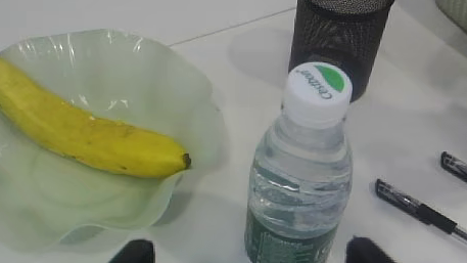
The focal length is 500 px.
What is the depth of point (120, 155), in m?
0.383
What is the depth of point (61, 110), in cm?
41.3
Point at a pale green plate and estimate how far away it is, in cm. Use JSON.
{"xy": [33, 194], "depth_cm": 39.9}
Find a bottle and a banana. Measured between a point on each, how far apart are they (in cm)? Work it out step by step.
Bottle: at (301, 171), depth ≈ 26.0 cm
Banana: at (118, 147), depth ≈ 38.4 cm
Gap in the image plane ≈ 12.6 cm
Depth gap = 38.4 - 26.0 = 12.4 cm
Straight-line distance = √(gap in the image plane² + depth gap²) = √(12.6² + 12.4²) = 17.7 cm
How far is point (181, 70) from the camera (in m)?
0.430
